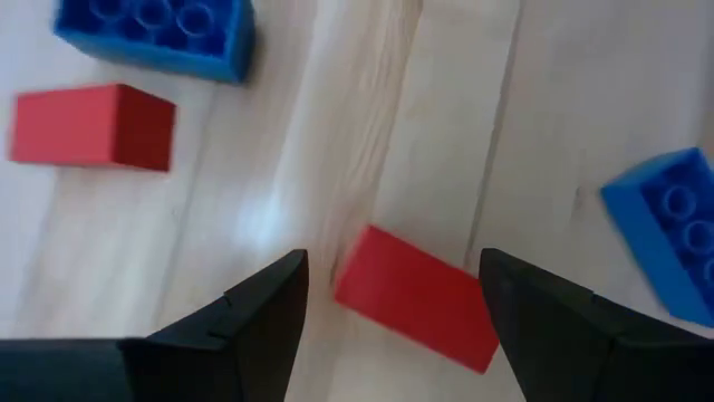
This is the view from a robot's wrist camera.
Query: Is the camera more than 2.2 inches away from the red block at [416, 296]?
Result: yes
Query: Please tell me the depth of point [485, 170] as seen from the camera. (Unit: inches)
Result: Roughly 6.2 inches from the viewpoint.
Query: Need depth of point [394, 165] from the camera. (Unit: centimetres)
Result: Estimated at 15.5 centimetres.
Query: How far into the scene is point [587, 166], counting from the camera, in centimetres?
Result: Somewhere near 16.0 centimetres.
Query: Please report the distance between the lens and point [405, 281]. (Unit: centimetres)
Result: About 12.4 centimetres from the camera.
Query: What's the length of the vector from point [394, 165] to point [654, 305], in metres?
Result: I get 0.132 metres.
